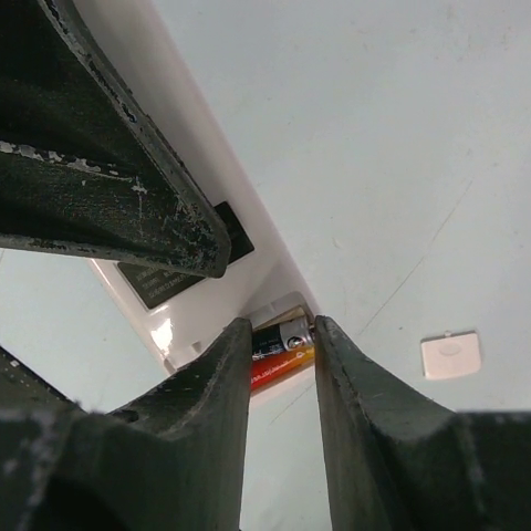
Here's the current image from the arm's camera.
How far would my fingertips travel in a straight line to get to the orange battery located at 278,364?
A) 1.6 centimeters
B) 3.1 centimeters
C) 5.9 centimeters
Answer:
A
